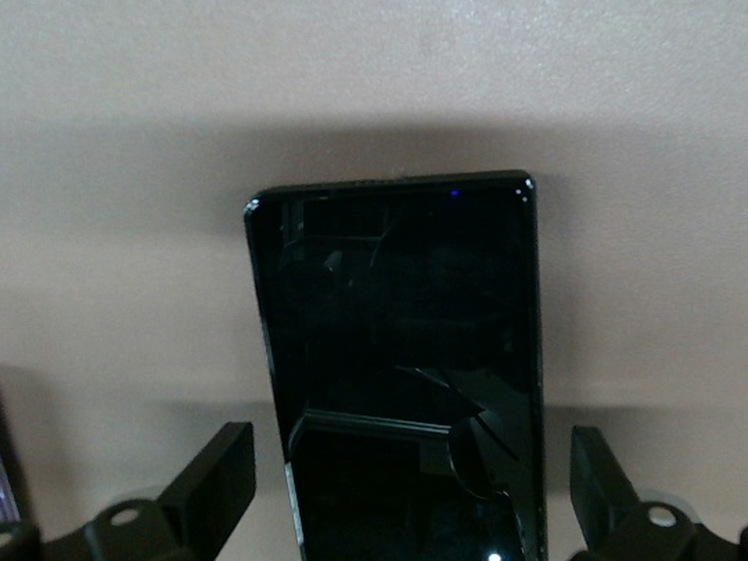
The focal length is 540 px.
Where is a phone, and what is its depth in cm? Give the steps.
Position in the image: (398, 284)
Edge pixels: (271, 373), (541, 365)
Span in the image = √((541 - 271)² + (373 - 365)²) = 270 px
Actual span ≈ 6.9 cm
Distance from the camera = focal length × actual span / span in the image = 540 × 6.9 / 270 = 13.8 cm
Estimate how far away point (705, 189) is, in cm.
13.1
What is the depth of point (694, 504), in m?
0.156
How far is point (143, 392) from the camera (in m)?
0.150
